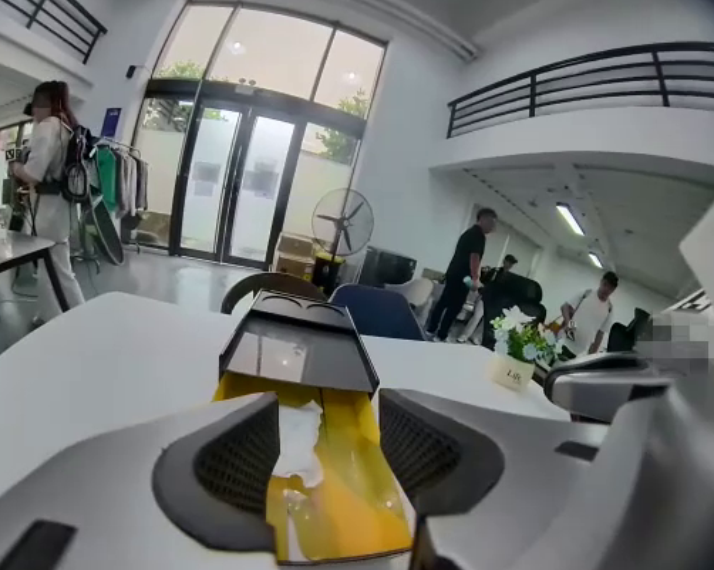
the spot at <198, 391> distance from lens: 0.23 m
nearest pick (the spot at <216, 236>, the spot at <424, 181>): the spot at <216, 236>
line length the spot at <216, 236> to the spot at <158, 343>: 3.19 m
